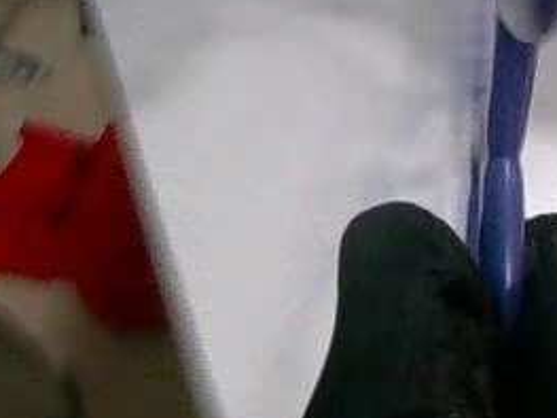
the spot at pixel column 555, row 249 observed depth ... 8.1 cm
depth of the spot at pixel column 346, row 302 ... 7.6 cm
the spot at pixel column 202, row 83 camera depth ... 27.1 cm
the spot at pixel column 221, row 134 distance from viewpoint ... 26.1 cm
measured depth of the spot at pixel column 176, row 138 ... 25.9 cm
